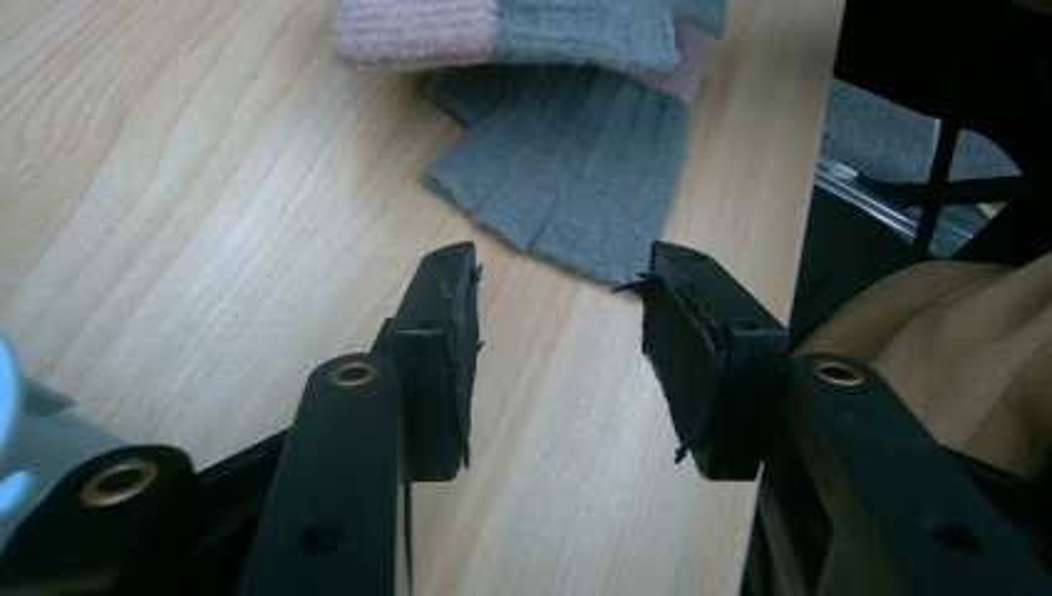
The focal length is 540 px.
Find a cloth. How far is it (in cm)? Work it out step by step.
Position in the image: (559, 167)
Edge pixels: (429, 95), (681, 163)
Size in the image = sqrt((681 - 429)^2 + (163 - 95)^2) = 261 px
Actual size: about 11.0 cm
Distance from the camera = focal length * actual size / size in the image = 540 * 11.0 / 261 = 22.8 cm
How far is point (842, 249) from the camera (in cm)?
34.2
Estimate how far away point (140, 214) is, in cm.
17.7
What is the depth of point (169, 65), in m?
0.204
